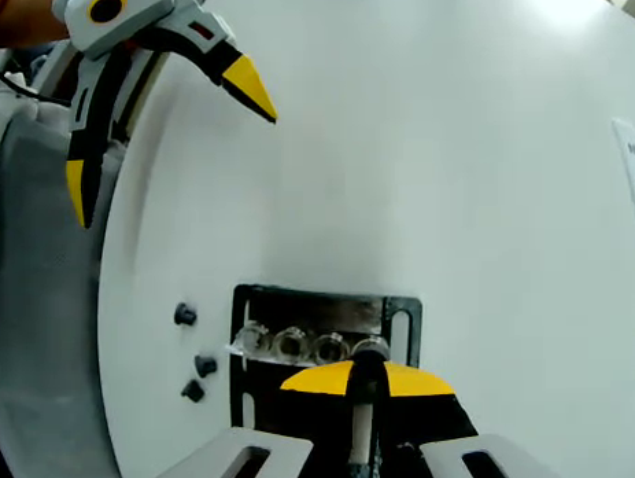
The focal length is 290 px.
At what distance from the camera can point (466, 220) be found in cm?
20.0

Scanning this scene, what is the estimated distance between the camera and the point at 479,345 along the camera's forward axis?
180 mm

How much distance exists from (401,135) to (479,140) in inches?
2.75

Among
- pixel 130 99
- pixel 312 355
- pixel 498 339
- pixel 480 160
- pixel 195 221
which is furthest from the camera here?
pixel 130 99

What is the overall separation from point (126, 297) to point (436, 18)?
0.449 m

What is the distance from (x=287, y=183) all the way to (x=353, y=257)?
79 millimetres

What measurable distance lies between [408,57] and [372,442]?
33.4 centimetres

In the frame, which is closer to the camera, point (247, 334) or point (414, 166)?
point (247, 334)

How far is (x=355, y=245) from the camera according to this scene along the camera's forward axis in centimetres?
21.1

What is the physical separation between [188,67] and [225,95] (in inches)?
3.62

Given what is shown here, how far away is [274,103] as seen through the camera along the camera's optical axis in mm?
249

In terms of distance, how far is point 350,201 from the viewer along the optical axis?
0.715ft

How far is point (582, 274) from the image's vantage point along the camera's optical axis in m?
0.172

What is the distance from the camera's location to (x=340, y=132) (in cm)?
23.2

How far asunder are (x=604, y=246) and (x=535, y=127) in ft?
0.443

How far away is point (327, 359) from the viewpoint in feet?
0.493

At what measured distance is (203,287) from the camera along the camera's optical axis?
0.223 m

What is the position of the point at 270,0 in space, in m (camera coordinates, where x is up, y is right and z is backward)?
(0.321, -0.079, -0.297)

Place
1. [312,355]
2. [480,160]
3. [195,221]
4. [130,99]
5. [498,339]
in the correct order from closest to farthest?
[312,355], [498,339], [480,160], [195,221], [130,99]

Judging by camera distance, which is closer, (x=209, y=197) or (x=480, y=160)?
(x=480, y=160)

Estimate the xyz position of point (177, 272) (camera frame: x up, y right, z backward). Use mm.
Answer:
(-29, -121, -230)

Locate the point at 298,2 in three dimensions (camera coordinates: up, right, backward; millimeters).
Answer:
(305, -39, -287)

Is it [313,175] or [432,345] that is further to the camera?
[313,175]
